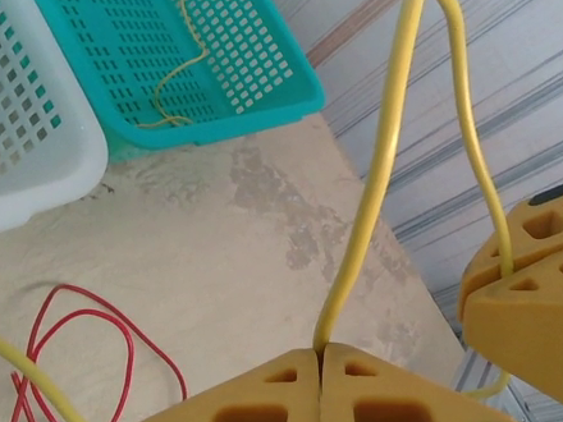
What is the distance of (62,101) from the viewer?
29.7 cm

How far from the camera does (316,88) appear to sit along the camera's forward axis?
0.499m

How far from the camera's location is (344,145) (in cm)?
76.8

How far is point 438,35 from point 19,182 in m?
0.540

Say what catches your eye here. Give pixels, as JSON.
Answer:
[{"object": "thin yellow wire", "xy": [178, 69]}]

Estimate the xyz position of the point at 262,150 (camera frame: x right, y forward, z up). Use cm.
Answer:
(-2.1, 57.2, 7.0)

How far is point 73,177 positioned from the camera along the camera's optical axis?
27.5cm

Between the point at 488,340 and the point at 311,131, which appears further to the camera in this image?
the point at 311,131

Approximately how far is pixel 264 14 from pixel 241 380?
1.605ft

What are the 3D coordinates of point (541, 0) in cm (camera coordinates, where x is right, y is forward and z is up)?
(31.3, 56.6, 25.3)

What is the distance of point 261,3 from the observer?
1.670ft

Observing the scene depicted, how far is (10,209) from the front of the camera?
0.804ft

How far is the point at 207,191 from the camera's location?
0.487 meters

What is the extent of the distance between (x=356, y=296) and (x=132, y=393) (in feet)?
0.941

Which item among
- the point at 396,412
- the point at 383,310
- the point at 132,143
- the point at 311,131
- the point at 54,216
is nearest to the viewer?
the point at 396,412

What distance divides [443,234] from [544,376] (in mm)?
632

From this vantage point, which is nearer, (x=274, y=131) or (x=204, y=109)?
(x=204, y=109)

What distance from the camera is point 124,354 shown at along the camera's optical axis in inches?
14.35
